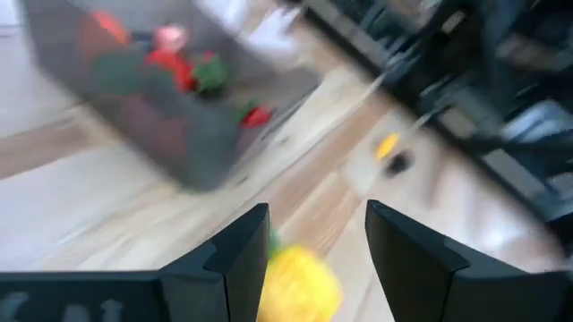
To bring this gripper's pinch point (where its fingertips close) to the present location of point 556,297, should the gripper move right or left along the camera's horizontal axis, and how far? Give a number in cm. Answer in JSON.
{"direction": "right", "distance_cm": 2.5}

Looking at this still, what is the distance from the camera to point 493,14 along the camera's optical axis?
26.3 centimetres

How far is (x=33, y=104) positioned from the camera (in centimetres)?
19.4

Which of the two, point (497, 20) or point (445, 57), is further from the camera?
point (445, 57)

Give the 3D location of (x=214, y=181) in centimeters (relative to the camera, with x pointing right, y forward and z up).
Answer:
(-5.4, 20.7, -1.2)

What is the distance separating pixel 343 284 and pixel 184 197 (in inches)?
5.54

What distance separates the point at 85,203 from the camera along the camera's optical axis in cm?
17.2

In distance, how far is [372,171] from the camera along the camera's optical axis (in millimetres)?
358

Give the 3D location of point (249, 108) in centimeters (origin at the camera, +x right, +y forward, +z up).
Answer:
(-3.7, 26.5, 5.0)

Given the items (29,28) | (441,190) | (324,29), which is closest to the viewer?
(29,28)

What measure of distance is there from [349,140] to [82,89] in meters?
0.284

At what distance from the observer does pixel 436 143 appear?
51.8 cm

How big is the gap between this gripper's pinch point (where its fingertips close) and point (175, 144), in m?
0.113

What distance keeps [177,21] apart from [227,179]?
0.183 meters

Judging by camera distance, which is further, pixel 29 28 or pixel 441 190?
pixel 441 190

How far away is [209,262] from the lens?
0.203 feet

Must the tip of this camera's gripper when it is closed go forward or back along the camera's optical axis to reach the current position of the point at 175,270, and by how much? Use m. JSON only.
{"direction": "back", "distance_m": 0.052}

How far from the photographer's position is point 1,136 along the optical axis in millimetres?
172

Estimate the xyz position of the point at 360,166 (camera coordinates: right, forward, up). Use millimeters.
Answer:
(86, 351, -4)

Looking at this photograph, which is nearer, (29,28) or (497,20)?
(29,28)

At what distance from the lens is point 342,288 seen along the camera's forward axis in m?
0.228

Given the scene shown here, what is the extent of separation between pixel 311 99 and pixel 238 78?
4.90 inches

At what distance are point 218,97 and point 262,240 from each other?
23.5 centimetres

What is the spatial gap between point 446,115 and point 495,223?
20.2cm

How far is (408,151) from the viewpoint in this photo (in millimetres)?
442

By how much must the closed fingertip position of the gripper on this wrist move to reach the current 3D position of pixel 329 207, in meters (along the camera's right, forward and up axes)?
(0.029, 0.169, -0.023)

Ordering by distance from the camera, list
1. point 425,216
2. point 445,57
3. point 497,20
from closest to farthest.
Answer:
point 497,20 → point 425,216 → point 445,57
